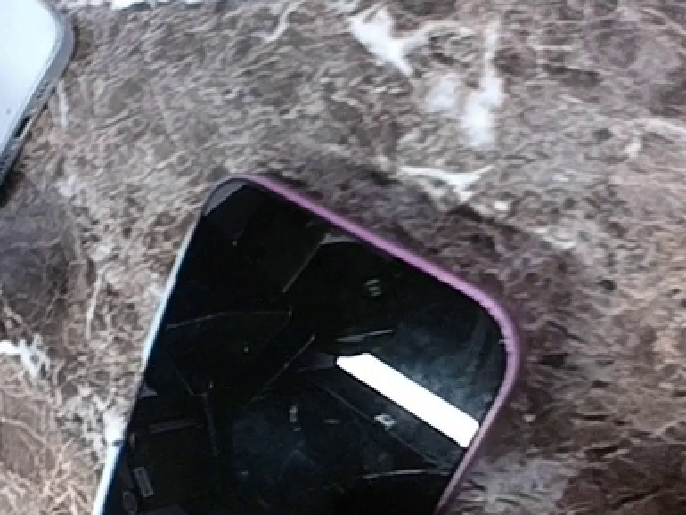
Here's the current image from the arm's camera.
| farther object (the spot at <109, 9> | the spot at <398, 227>) | the spot at <109, 9> |
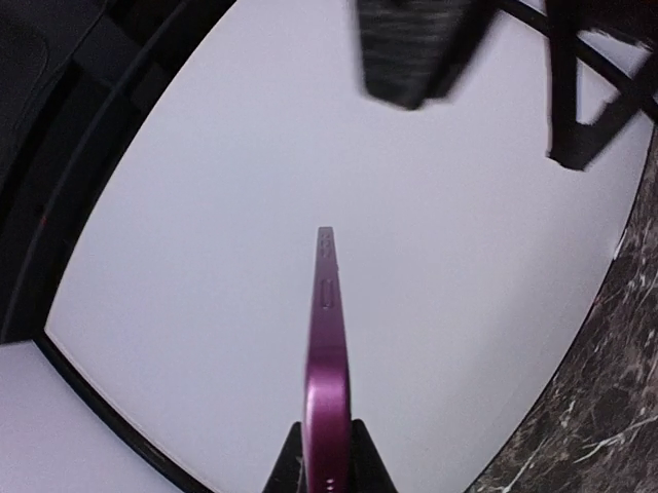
| farther object (the spot at <50, 26> | the spot at <151, 161>) | the spot at <50, 26> |
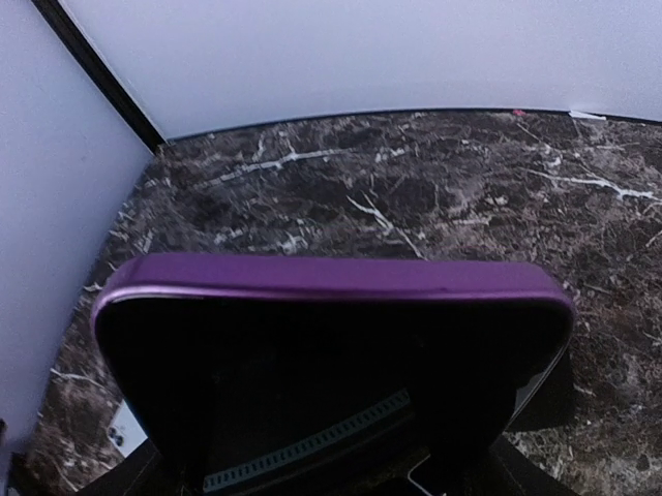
| farther object (the spot at <602, 79> | the spot at <95, 89>) | the spot at <95, 89> |
